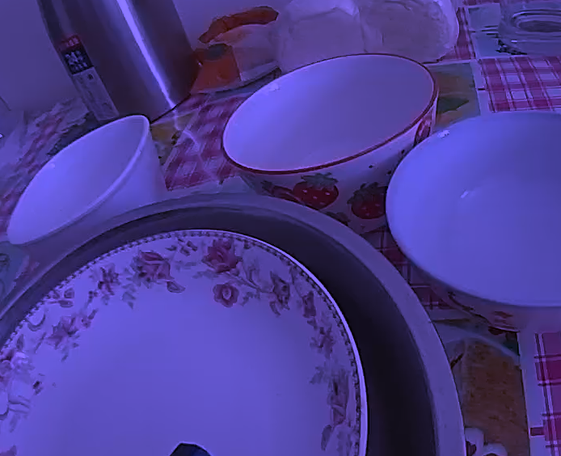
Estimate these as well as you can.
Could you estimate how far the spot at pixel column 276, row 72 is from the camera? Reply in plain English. Looks like 44.6 cm.
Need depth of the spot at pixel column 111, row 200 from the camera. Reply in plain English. Maybe 27.0 cm.
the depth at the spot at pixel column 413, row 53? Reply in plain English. 37.6 cm or so.
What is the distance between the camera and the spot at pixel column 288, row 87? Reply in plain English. It's roughly 29.3 cm from the lens.
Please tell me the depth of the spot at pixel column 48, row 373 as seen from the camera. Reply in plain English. 21.1 cm or so.
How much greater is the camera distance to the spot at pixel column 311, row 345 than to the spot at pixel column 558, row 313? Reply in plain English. Estimated 3.6 cm.
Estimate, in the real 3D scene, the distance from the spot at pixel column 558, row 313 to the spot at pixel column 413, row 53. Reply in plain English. Straight line: 29.5 cm.
